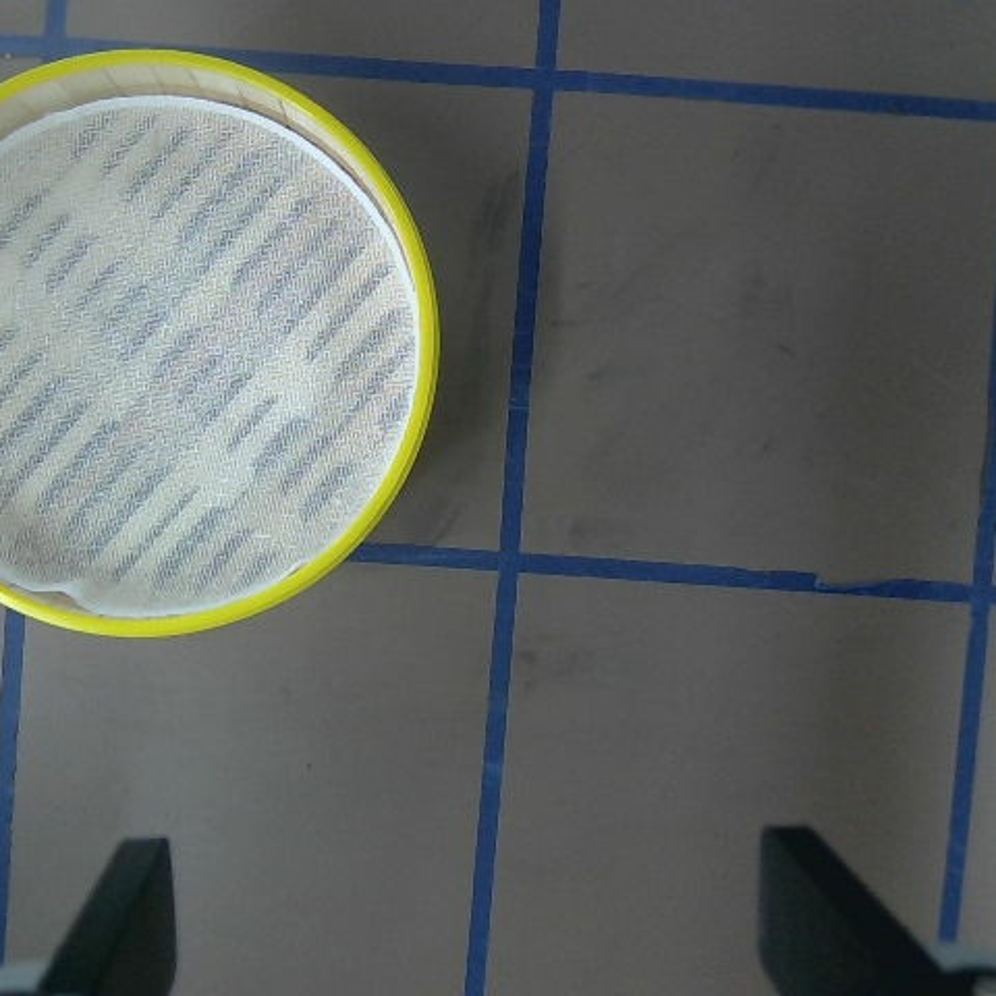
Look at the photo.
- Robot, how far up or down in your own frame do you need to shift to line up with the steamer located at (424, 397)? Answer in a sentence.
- In the tool frame, the up-or-down offset from the tool line to the steamer is 7.8cm up.
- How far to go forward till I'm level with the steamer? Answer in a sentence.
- The approach depth from the fingertips to the steamer is about 22.4cm.
